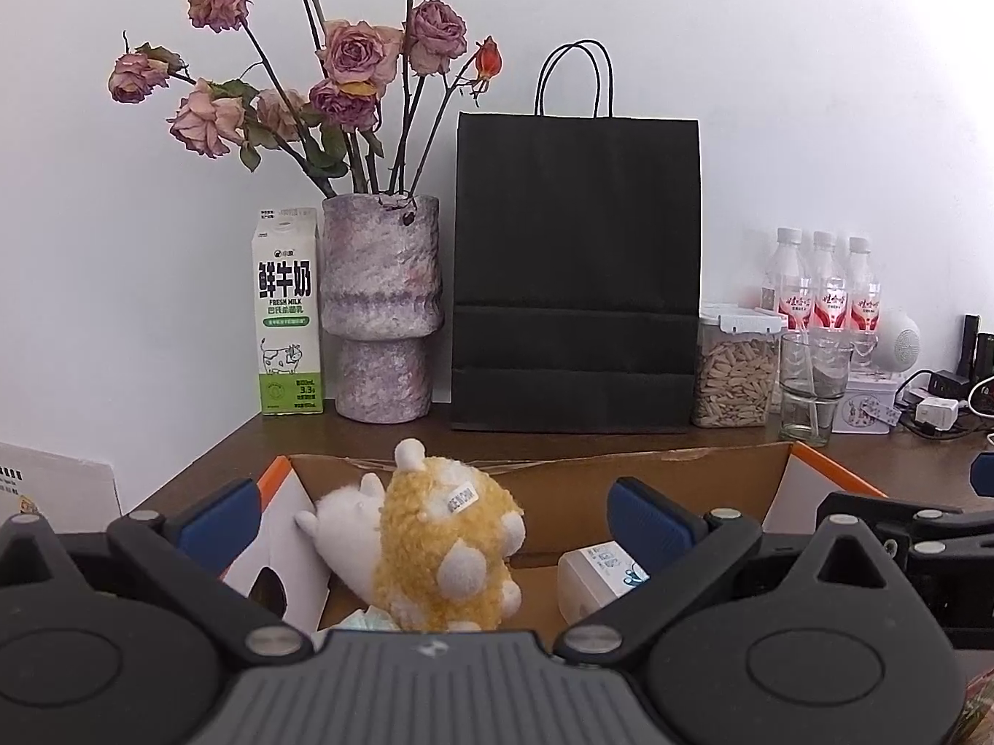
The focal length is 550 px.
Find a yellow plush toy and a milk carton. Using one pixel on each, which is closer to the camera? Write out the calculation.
Yellow plush toy: pixel (446, 553), depth ≈ 19.2 cm
Milk carton: pixel (287, 311), depth ≈ 59.0 cm
Depths: 19.2 < 59.0
Answer: yellow plush toy
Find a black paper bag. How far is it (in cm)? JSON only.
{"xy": [575, 267], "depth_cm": 53.0}
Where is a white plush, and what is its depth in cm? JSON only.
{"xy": [340, 528], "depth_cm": 26.6}
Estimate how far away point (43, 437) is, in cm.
80.0
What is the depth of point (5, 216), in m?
0.731
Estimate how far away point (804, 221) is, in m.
0.582
